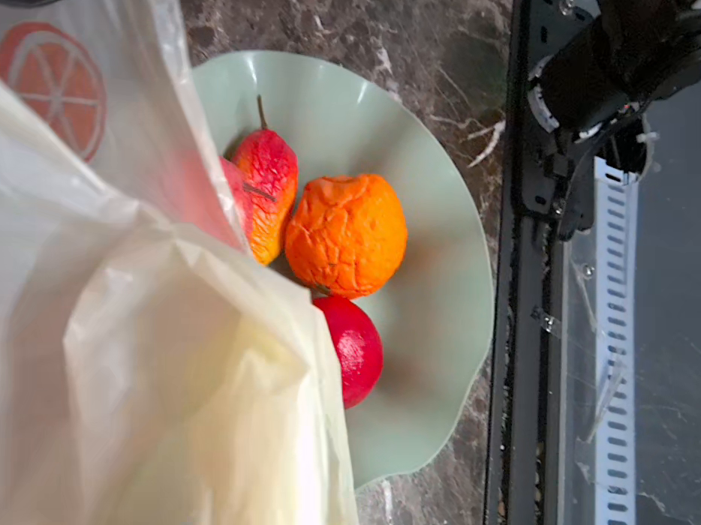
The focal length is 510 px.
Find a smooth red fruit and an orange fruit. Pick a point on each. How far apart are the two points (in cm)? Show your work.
Smooth red fruit: pixel (352, 331), depth ≈ 26.3 cm
Orange fruit: pixel (347, 234), depth ≈ 26.6 cm
Offset in the image plane ≈ 4.8 cm
Depth offset = 26.6 - 26.3 = 0.3 cm
Total distance = √(offset in the image plane² + depth offset²) = √(4.8² + 0.3²) = 4.8 cm
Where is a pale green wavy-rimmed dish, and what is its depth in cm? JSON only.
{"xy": [347, 127], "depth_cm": 30.4}
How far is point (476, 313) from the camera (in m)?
0.290
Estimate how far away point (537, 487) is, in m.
0.355
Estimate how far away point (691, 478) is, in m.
0.390
